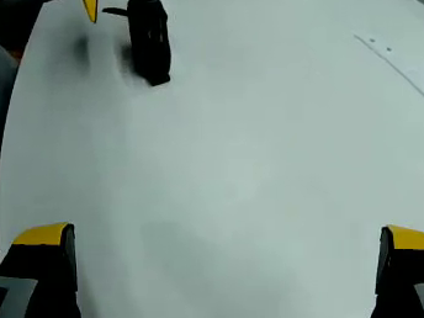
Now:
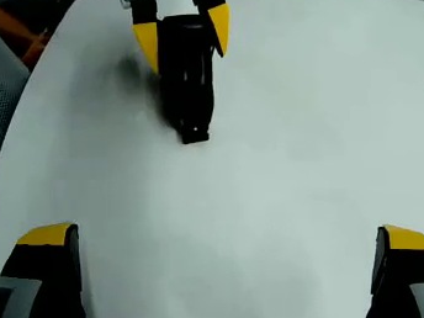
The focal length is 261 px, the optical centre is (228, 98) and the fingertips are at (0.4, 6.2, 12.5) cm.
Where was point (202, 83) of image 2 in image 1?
[161, 41]
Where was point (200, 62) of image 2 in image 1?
[158, 24]
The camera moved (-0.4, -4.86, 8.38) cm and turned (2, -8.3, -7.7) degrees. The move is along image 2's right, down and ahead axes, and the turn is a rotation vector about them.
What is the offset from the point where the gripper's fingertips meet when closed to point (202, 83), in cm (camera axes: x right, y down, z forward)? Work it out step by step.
Same point in image 1: (161, 41)
Lens distortion: too large to triangulate
Depth ≈ 21.5 cm
Right of the camera = (x - centre x) · depth / focal length = (202 - 228) · 21.5 / 261 = -2.1 cm
Down from the camera = (y - centre y) · depth / focal length = (83 - 98) · 21.5 / 261 = -1.2 cm
From the fingertips = (right, down, depth) - fingertips = (-2.1, -1.2, 21.5) - (0.4, 6.2, 12.5) = (-2.5, -7.4, 9.0) cm
Between the fingers? no
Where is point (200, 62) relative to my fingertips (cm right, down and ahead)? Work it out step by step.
Same point in image 1: (158, 24)
Lens distortion: too large to triangulate
Depth ≈ 21.1 cm
Right of the camera = (x - centre x) · depth / focal length = (200 - 228) · 21.1 / 261 = -2.3 cm
Down from the camera = (y - centre y) · depth / focal length = (62 - 98) · 21.1 / 261 = -2.9 cm
From the fingertips = (right, down, depth) - fingertips = (-2.3, -2.9, 21.1) - (0.4, 6.2, 12.5) = (-2.7, -9.1, 8.6) cm
Between the fingers? no
